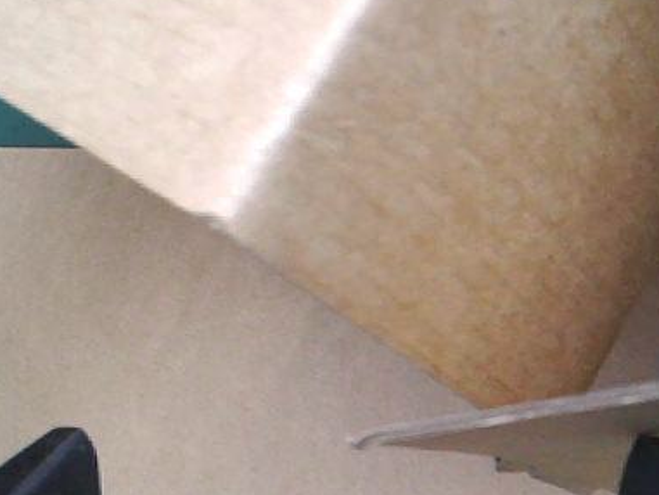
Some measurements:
Please tell me the depth of pixel (158, 398) as seen from the camera. (Unit: centimetres) 34.7
Tell me the distance between the camera and pixel (625, 229). (Unit: centimetres) 15.1
Camera-to-pixel (384, 19) range? (Unit: centimetres) 9.9
At what distance from the camera does pixel (268, 80) appear? (Unit: centimetres) 9.7
Pixel (374, 286) is how far from the camera? (Unit: centimetres) 10.9
What's the z-distance of pixel (369, 231) from the camera? (Unit: centimetres) 10.6
Looking at this photo, what's the depth of pixel (217, 49)? (Unit: centimetres) 10.1
